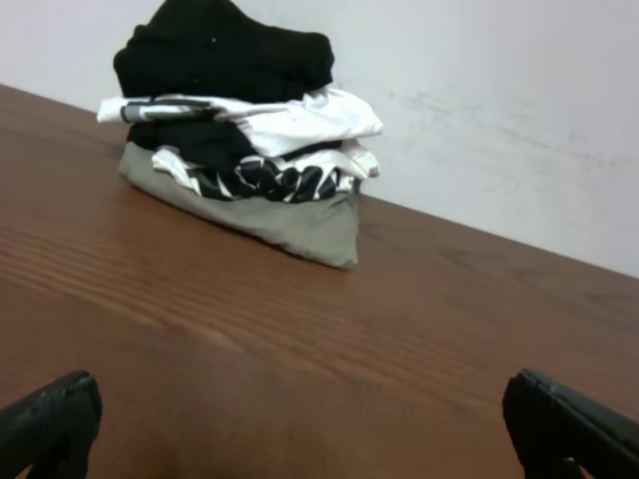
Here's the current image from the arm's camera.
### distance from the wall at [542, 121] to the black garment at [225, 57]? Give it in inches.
The distance is about 15.6 inches.

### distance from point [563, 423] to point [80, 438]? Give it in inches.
The distance is about 3.6 inches.

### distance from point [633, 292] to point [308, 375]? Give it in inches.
The distance is about 20.8 inches.

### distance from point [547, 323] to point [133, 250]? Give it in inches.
The distance is about 16.8 inches.

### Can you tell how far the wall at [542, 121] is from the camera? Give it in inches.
I'd estimate 21.7 inches.

